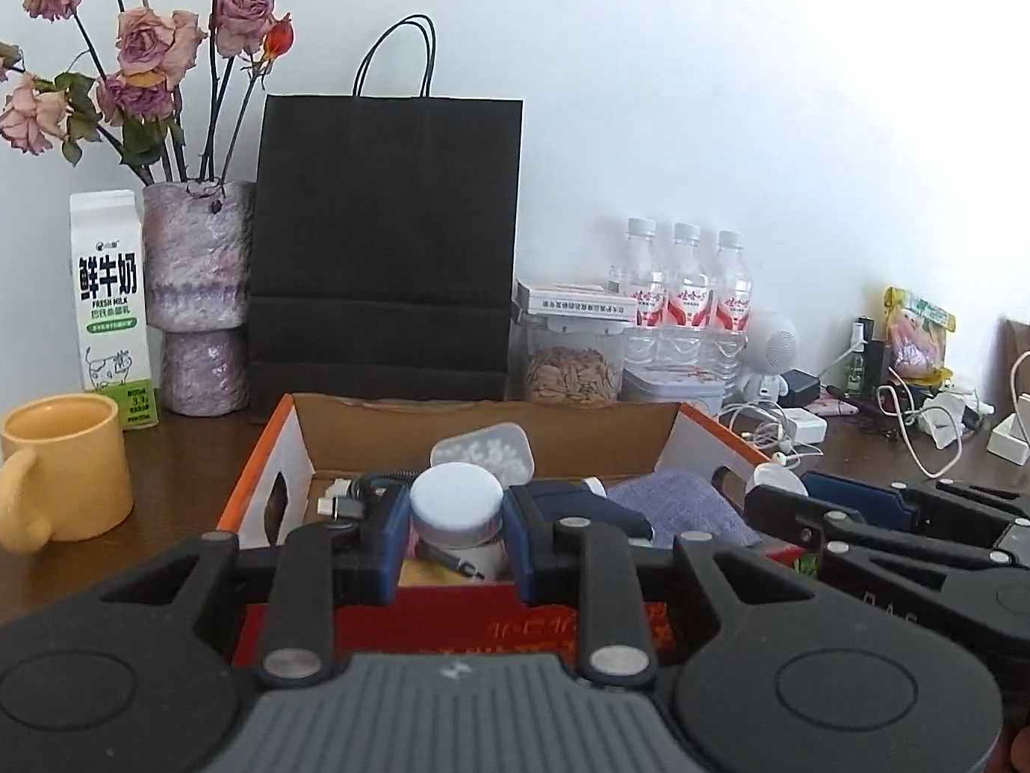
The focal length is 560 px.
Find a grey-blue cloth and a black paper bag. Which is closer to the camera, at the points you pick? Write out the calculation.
Grey-blue cloth: pixel (677, 505), depth ≈ 34.6 cm
Black paper bag: pixel (385, 236), depth ≈ 51.7 cm
Depths: 34.6 < 51.7
Answer: grey-blue cloth
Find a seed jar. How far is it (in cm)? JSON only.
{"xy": [574, 364], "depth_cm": 55.4}
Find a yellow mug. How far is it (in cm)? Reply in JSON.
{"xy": [64, 461], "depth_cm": 28.9}
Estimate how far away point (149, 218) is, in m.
0.48
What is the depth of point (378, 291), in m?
0.53
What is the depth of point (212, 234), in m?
0.49
